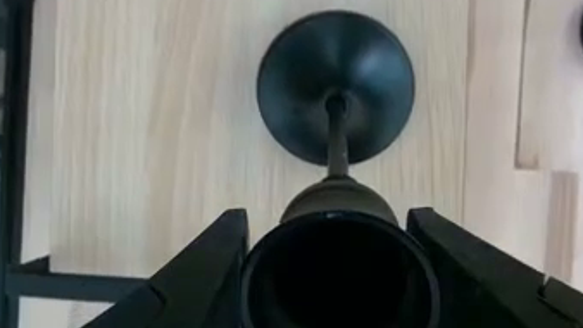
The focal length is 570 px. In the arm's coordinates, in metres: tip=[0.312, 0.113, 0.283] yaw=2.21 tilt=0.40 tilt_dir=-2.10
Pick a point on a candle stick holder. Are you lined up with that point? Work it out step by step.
Candle stick holder: at (335, 289)
Going straight down, the gripper lands at: (339, 240)
Offset right in the image: about 0.000 m
Offset up in the image: about -0.006 m
Image right, in the arm's axes = (cos(yaw), sin(yaw)) = (cos(2.21), sin(2.21)) = (-0.597, 0.803)
Image up, in the arm's axes = (-sin(yaw), cos(yaw)) = (-0.803, -0.597)
Move = offset right * image right + offset up * image up = 0.000 * (-0.597, 0.803) + (-0.006) * (-0.803, -0.597) = (0.005, 0.004) m
Target = tip + move = (0.312, 0.113) + (0.005, 0.004) = (0.317, 0.117) m
Length of the move = sqrt(0.005^2 + 0.004^2) = 0.006 m
Lined up (within 0.02 m)? 0.006 < 0.02, so yes
